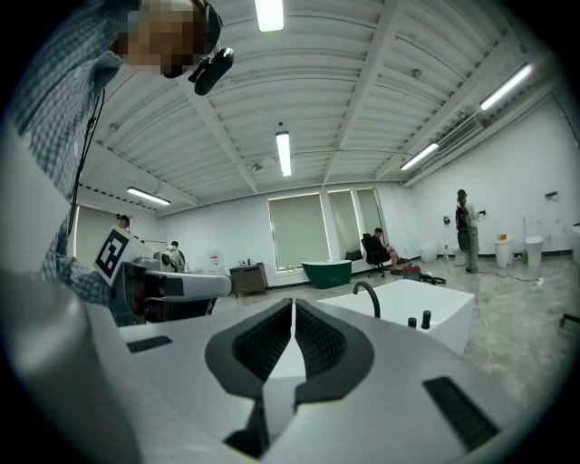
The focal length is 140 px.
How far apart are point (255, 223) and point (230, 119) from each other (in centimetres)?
267.9

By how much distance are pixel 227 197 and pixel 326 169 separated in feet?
9.341

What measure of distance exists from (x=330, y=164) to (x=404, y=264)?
10.603 feet

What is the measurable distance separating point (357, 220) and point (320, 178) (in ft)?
5.504

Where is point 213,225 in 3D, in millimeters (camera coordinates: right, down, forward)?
(-2386, -182, 3748)

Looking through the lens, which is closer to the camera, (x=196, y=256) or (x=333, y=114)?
(x=333, y=114)

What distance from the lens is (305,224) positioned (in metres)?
3.897

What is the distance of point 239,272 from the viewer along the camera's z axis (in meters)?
3.198

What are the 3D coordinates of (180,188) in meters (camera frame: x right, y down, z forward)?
(-2.893, -1.092, 2.850)

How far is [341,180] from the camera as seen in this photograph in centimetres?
372.7

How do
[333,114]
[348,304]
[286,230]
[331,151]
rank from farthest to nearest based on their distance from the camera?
[286,230]
[331,151]
[333,114]
[348,304]

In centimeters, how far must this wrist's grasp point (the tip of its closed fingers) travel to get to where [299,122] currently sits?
245.2

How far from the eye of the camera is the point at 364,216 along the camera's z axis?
394.2 cm

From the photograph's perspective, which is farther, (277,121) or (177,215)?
(177,215)

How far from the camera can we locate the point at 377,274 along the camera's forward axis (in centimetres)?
330.1

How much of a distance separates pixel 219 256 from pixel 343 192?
4.146 m

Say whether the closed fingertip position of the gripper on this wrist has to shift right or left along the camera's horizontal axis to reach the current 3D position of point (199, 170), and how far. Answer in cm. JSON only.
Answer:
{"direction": "left", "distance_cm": 198.4}

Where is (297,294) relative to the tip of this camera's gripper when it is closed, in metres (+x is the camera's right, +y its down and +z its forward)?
(0.115, 1.412, 2.904)

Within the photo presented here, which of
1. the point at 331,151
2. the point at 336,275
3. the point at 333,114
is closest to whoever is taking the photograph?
the point at 333,114

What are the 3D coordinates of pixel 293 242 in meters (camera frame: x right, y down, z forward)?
(0.004, 0.316, 3.835)

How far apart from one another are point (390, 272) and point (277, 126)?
4.205 m

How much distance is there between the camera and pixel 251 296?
314.4 cm

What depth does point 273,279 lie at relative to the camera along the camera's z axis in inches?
143.56

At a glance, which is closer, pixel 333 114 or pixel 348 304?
pixel 348 304

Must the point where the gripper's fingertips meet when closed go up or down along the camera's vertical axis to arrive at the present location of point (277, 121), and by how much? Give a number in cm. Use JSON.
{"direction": "up", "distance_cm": 171.4}

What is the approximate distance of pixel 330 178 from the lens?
374.3 centimetres

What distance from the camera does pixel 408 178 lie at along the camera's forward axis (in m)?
3.627
